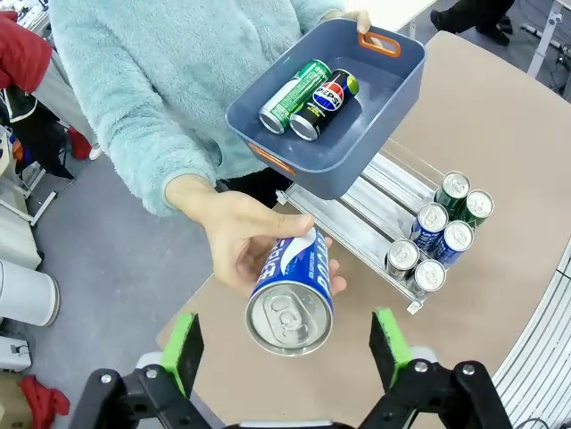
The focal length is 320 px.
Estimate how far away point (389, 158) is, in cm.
69.4
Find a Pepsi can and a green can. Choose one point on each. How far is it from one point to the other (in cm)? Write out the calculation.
Pepsi can: at (334, 94), depth ~ 44.6 cm
Green can: at (452, 191), depth ~ 49.5 cm
Difference across the image ~ 25.2 cm
Depth difference = 49.5 - 44.6 = 4.9 cm
Straight-line distance = sqrt(difference across the image**2 + depth difference**2) = sqrt(25.2**2 + 4.9**2) = 25.7 cm
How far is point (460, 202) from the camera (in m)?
0.500
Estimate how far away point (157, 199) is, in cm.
36.6
